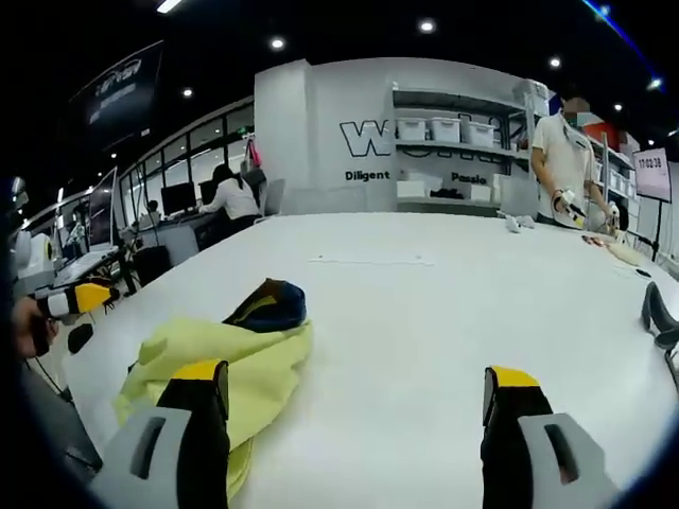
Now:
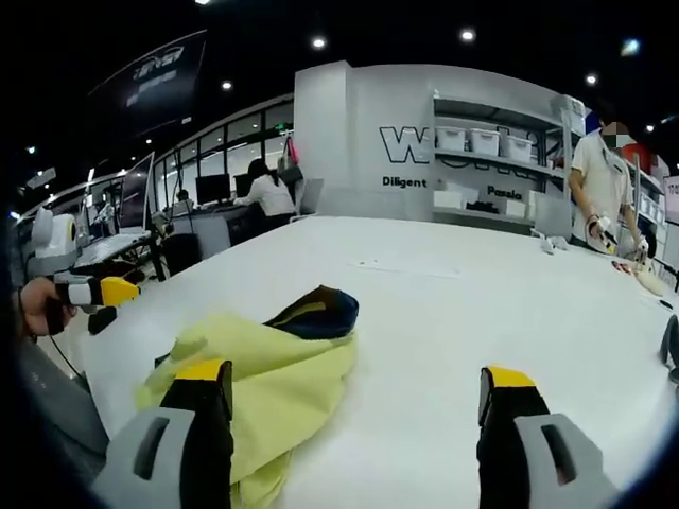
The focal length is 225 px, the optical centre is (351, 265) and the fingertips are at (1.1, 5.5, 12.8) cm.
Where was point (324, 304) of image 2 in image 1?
[273, 297]
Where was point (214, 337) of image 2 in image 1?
[173, 337]
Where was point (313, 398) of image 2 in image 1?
[267, 388]
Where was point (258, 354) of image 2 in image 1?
[215, 350]
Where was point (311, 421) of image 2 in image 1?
[267, 411]
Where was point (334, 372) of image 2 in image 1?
[286, 362]
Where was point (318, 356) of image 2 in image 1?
[270, 348]
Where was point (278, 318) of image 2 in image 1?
[236, 315]
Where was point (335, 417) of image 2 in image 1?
[291, 406]
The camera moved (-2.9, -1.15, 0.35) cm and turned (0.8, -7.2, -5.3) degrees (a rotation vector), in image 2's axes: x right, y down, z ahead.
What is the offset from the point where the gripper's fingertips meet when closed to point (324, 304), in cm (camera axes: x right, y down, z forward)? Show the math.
Same point in image 1: (273, 297)
Lens distortion: too large to triangulate
Depth ≈ 24.7 cm
Right of the camera ≈ -3.1 cm
Down from the camera ≈ 4.4 cm
Offset = (right, down, depth) - fingertips = (-3.1, 4.4, 24.7) - (1.1, 5.5, 12.8) = (-4.2, -1.1, 11.9) cm
Between the fingers? no
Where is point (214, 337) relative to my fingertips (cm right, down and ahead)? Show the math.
Same point in image 1: (173, 337)
Lens distortion: too large to triangulate
Depth ≈ 18.5 cm
Right of the camera ≈ -13.7 cm
Down from the camera ≈ 7.2 cm
Offset = (right, down, depth) - fingertips = (-13.7, 7.2, 18.5) - (1.1, 5.5, 12.8) = (-14.8, 1.7, 5.7) cm
Between the fingers? no
